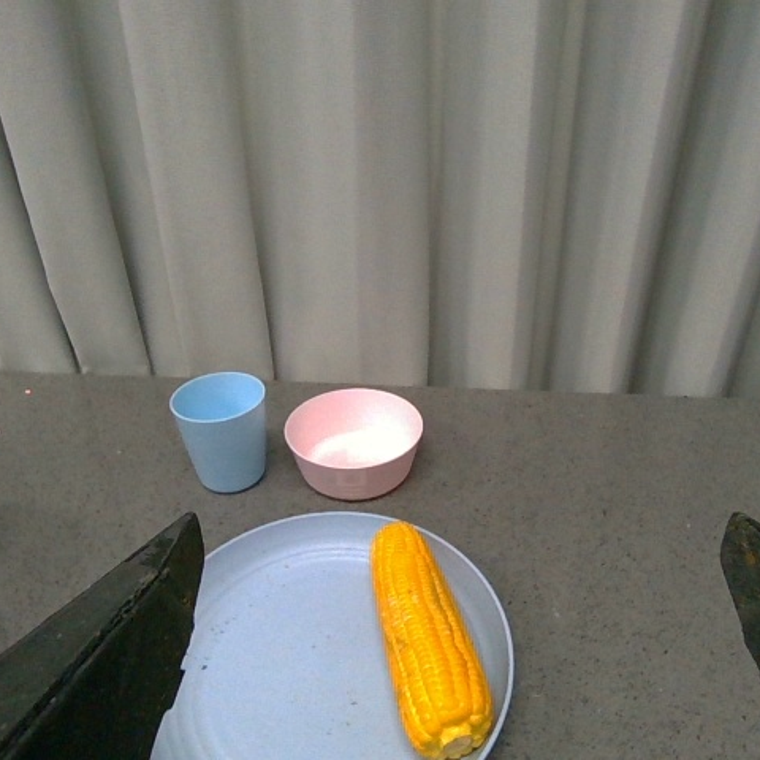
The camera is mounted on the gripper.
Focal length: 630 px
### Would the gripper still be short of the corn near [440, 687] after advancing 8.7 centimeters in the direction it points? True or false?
true

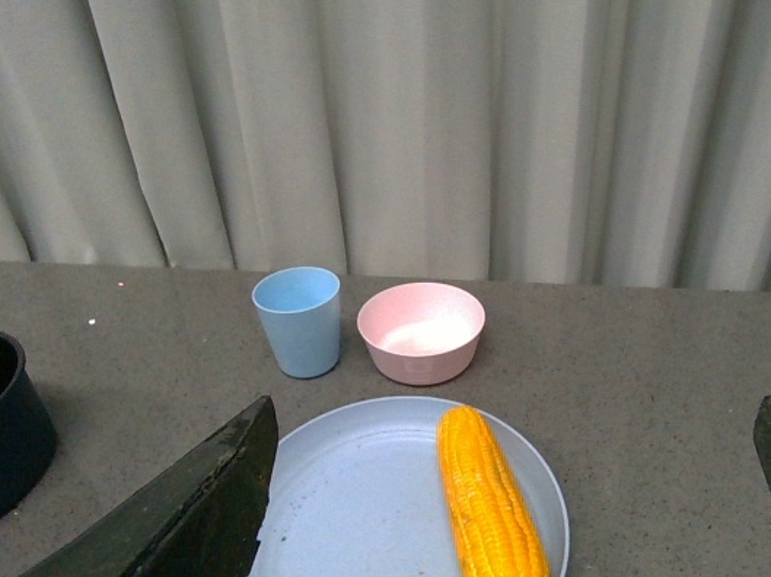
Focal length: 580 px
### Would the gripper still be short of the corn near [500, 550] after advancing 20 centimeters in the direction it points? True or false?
false

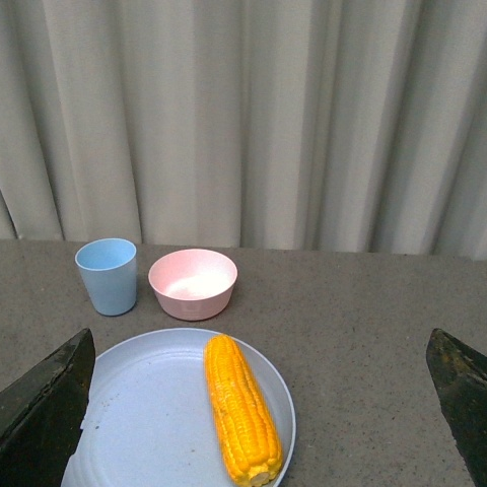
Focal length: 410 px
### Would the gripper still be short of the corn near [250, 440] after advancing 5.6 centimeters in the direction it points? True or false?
true

